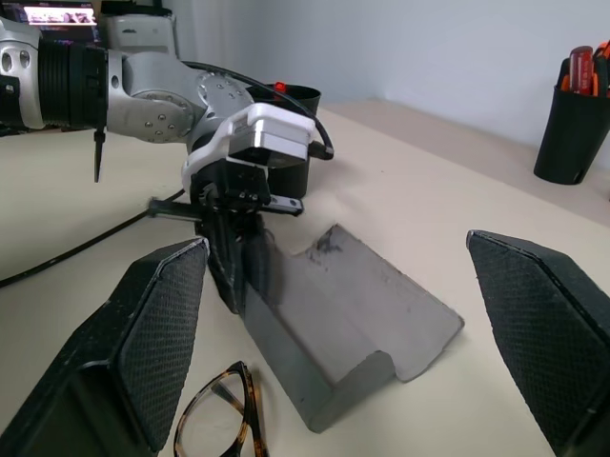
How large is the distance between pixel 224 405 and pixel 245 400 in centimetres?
1.7

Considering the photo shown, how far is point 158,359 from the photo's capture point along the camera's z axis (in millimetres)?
69

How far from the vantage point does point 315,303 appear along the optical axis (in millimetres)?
284

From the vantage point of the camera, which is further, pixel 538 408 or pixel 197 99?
pixel 197 99

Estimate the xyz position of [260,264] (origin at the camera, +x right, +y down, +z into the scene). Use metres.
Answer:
(-0.027, 0.024, 0.265)

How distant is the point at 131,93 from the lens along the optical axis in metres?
0.27

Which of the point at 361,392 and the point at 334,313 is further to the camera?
the point at 334,313

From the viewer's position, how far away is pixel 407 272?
0.31m

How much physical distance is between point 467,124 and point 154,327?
0.78 meters

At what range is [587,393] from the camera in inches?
2.36

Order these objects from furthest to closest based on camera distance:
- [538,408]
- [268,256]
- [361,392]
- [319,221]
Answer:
[319,221]
[268,256]
[361,392]
[538,408]

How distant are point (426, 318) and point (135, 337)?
24.0 cm

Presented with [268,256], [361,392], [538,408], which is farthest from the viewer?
[268,256]

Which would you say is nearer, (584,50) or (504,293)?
(504,293)

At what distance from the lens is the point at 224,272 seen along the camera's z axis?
24.2 centimetres

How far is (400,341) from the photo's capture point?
25.3cm

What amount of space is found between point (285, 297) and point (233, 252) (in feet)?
0.21

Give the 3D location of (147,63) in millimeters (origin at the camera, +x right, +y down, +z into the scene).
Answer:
(-111, -121, 272)

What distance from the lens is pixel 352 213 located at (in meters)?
0.40

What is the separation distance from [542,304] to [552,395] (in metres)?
0.02

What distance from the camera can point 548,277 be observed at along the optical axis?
0.229 feet

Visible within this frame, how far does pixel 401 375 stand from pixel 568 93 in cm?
43.7

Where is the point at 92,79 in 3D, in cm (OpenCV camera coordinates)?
(-14.2, -10.3, 25.6)
